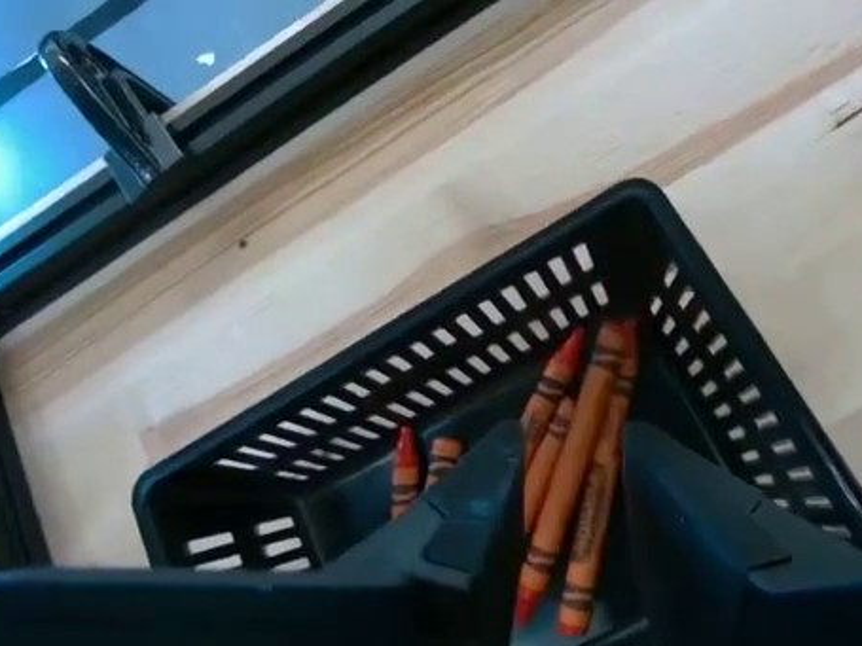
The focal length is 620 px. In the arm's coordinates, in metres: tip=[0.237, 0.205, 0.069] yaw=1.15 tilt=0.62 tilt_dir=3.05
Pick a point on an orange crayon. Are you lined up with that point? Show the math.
Orange crayon: pixel (580, 495)
Where the gripper would land if it went straight down: (612, 466)
Error right in the image ≈ -0.009 m
Error up in the image ≈ -0.007 m
Image right, in the arm's axes = (cos(yaw), sin(yaw)) = (cos(1.15), sin(1.15)) = (0.408, 0.913)
Image up, in the arm's axes = (-sin(yaw), cos(yaw)) = (-0.913, 0.408)
Move = error right × image right + error up × image up = -0.009 × (0.408, 0.913) + (-0.007) × (-0.913, 0.408) = (0.003, -0.011) m
New position = tip + move = (0.237, 0.205) + (0.003, -0.011) = (0.240, 0.194) m
Length of the move = √(0.003² + (-0.011)²) = 0.011 m
Lined up (within 0.02 m)? 0.011 < 0.02, so yes
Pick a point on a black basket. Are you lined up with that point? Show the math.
Black basket: pixel (709, 323)
Where the gripper would land if it went straight down: (612, 466)
Error right in the image ≈ 0.027 m
Error up in the image ≈ 0.033 m
Image right, in the arm's axes = (cos(yaw), sin(yaw)) = (cos(1.15), sin(1.15)) = (0.408, 0.913)
Image up, in the arm's axes = (-sin(yaw), cos(yaw)) = (-0.913, 0.408)
Move = error right × image right + error up × image up = 0.027 × (0.408, 0.913) + 0.033 × (-0.913, 0.408) = (-0.019, 0.038) m
New position = tip + move = (0.237, 0.205) + (-0.019, 0.038) = (0.218, 0.243) m
Length of the move = √((-0.019)² + 0.038²) = 0.042 m
Lined up (within 0.02 m)? 0.042 ≥ 0.02, so no
